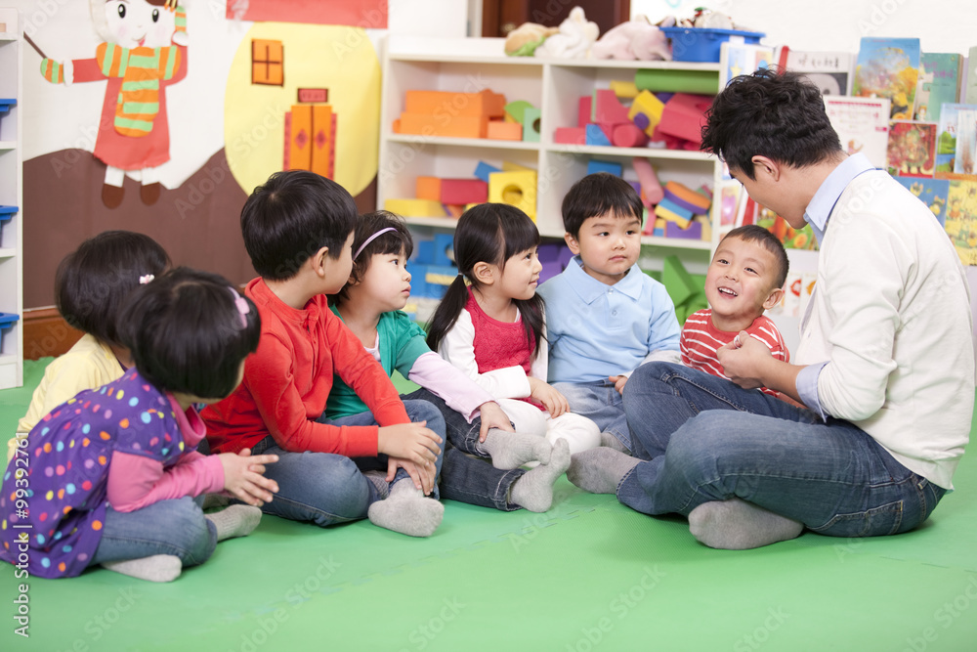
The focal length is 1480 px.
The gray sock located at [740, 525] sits 10.5 ft from the camera.
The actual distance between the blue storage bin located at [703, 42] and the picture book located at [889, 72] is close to 2.0 ft.
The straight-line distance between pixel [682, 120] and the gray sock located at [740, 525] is 6.8 ft.
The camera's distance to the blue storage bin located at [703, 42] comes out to 15.9 ft.
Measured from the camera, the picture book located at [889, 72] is 15.4 ft away.
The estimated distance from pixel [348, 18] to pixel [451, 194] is 2.4 ft.
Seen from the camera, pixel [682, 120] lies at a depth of 16.2 ft.
